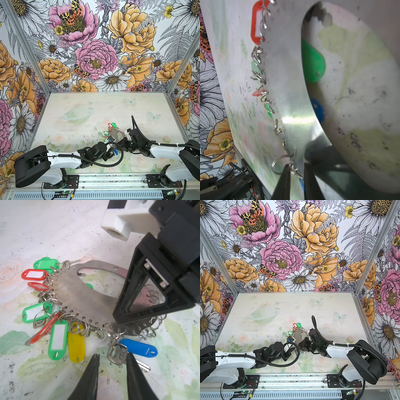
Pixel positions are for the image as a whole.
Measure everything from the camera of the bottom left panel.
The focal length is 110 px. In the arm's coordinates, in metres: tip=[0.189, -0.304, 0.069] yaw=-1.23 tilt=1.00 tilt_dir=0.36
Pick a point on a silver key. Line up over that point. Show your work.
Silver key: pixel (117, 353)
Spot straight below the gripper: (112, 363)
Offset right in the picture ≈ 0.007 m
Offset up in the picture ≈ 0.009 m
Picture right, in the arm's axes = (cos(yaw), sin(yaw)) = (cos(-1.23), sin(-1.23)) = (0.334, -0.942)
Picture up, in the arm's axes = (-sin(yaw), cos(yaw)) = (0.942, 0.334)
Move = offset right * picture right + offset up * picture up = 0.007 * (0.334, -0.942) + 0.009 * (0.942, 0.334) = (0.011, -0.004) m
New position = tip + move = (0.189, -0.304) + (0.011, -0.004) = (0.200, -0.308) m
Length of the move = sqrt(0.011^2 + (-0.004)^2) = 0.012 m
Lined up before moving (within 0.02 m)? 0.012 < 0.02, so yes
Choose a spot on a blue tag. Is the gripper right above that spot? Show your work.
Blue tag: pixel (140, 349)
Spot straight below the gripper: (112, 363)
Offset right in the picture ≈ 0.034 m
Offset up in the picture ≈ 0.013 m
Picture right, in the arm's axes = (cos(yaw), sin(yaw)) = (cos(-1.23), sin(-1.23)) = (0.334, -0.942)
Picture up, in the arm's axes = (-sin(yaw), cos(yaw)) = (0.942, 0.334)
Move = offset right * picture right + offset up * picture up = 0.034 * (0.334, -0.942) + 0.013 * (0.942, 0.334) = (0.024, -0.028) m
New position = tip + move = (0.189, -0.304) + (0.024, -0.028) = (0.213, -0.332) m
Length of the move = sqrt(0.024^2 + (-0.028)^2) = 0.037 m
Lined up (within 0.02 m)? 0.037 >= 0.02, so no
